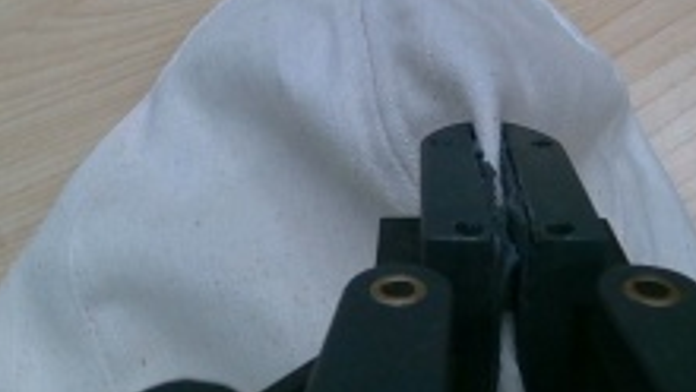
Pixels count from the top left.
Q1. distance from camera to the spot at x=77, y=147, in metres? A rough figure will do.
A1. roughly 0.22 m

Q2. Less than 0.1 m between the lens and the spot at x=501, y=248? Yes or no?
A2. yes

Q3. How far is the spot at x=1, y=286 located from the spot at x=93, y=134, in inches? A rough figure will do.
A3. roughly 2 in

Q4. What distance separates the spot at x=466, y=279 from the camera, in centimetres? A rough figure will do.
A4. roughly 8 cm

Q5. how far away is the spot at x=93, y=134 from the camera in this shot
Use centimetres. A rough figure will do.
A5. roughly 22 cm

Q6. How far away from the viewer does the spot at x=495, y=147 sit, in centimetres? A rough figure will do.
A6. roughly 11 cm

